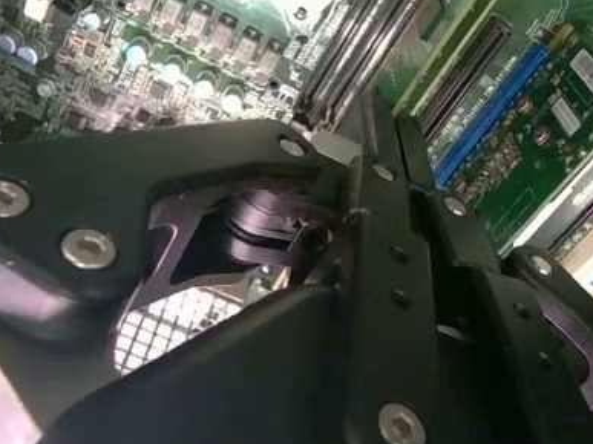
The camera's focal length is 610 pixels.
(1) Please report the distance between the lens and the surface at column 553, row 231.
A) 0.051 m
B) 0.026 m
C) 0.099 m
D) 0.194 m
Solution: D)
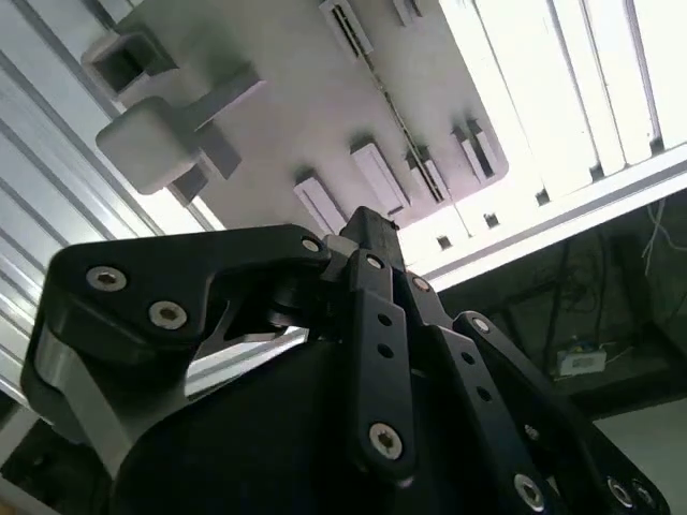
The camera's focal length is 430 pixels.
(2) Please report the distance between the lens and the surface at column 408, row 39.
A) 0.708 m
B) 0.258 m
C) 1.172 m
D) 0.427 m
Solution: B)
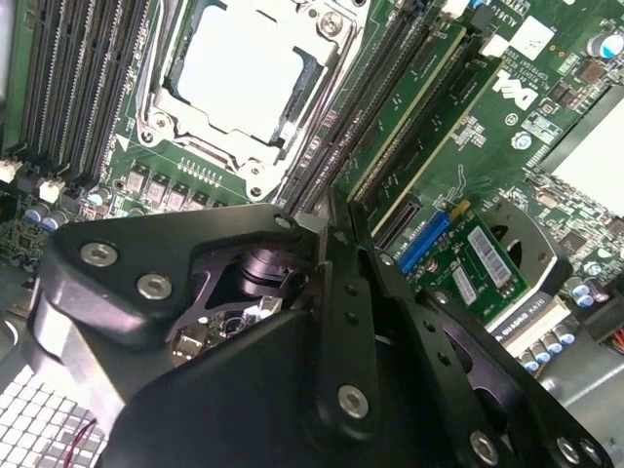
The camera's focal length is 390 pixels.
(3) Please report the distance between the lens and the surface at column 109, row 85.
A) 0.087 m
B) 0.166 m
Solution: B)
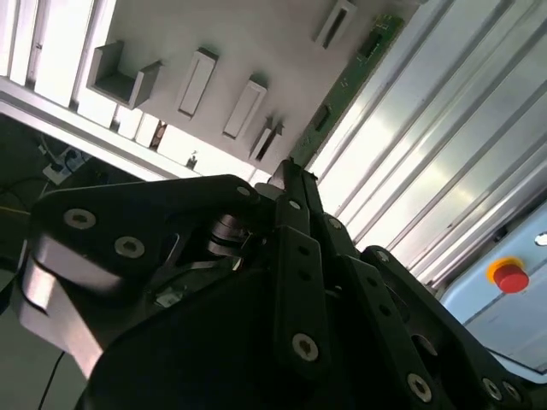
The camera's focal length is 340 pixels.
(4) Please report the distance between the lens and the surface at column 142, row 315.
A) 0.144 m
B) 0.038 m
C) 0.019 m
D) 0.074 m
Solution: D)
